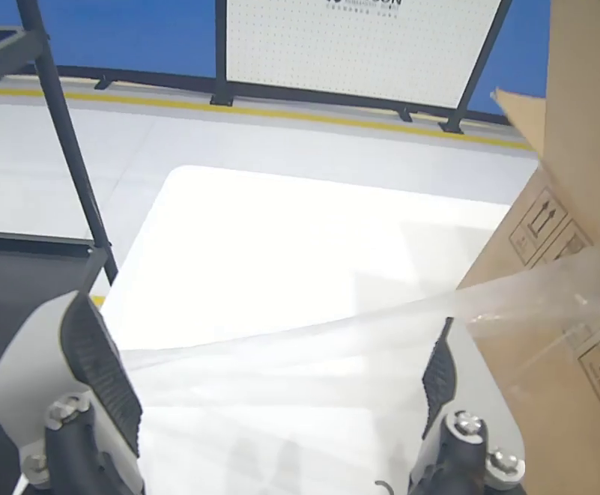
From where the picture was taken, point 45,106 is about 198 centimeters away.
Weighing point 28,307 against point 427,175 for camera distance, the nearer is point 28,307.
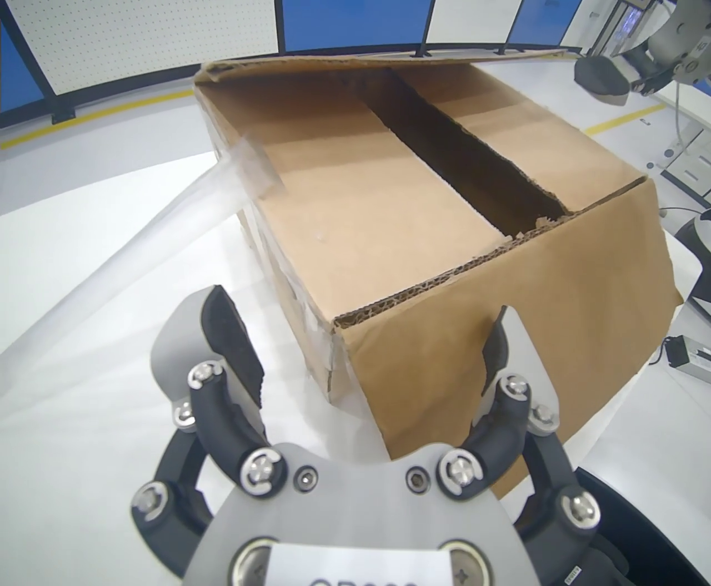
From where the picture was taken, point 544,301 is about 14 centimeters away.
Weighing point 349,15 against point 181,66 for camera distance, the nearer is point 181,66.
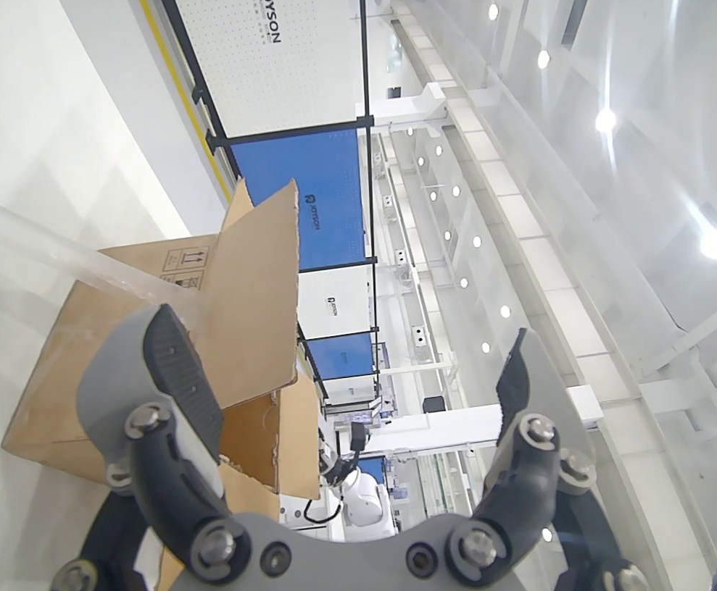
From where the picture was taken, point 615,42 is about 378 centimeters away.
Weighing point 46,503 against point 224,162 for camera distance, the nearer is point 46,503.
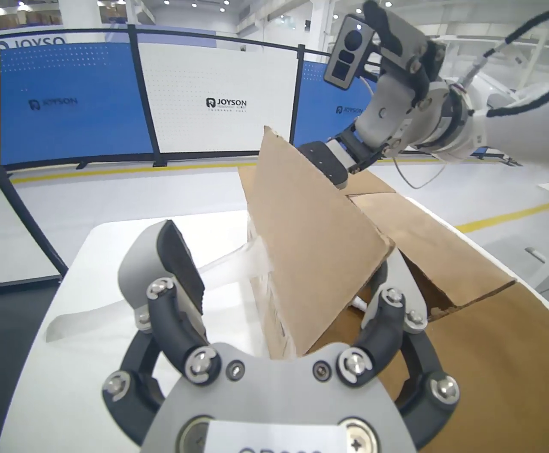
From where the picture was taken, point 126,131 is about 194 centimeters away.
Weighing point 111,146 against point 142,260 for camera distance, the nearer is point 142,260.
